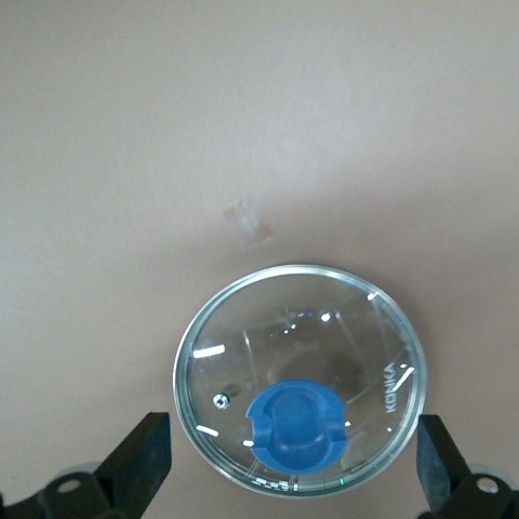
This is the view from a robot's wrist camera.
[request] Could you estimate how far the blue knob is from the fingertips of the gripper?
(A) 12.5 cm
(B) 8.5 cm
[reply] B
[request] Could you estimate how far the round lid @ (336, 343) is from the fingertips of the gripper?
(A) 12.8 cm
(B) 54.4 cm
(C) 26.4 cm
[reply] A
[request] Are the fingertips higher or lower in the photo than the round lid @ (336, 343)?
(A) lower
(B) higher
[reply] A
